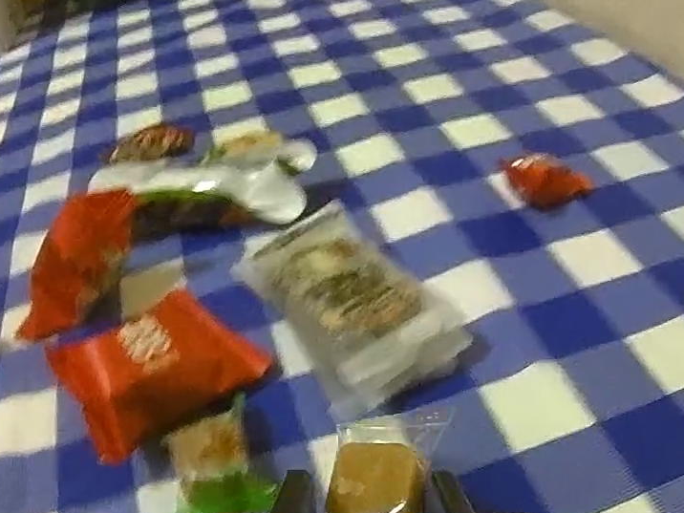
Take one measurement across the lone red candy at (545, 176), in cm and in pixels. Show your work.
Real size ≈ 2.4 cm
Edges: (536, 154), (559, 207)
Size in the image = √((559 − 536)² + (207 − 154)²) = 58 px
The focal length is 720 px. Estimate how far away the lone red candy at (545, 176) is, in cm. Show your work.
Depth = focal length × real size / size in the image = 720 × 2.4 / 58 = 29.8 cm
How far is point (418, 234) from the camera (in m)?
0.29
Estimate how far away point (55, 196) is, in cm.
34.8
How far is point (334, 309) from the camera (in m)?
0.23
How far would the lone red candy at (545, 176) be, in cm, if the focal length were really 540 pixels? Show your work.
Depth = focal length × real size / size in the image = 540 × 2.4 / 58 = 22.3 cm
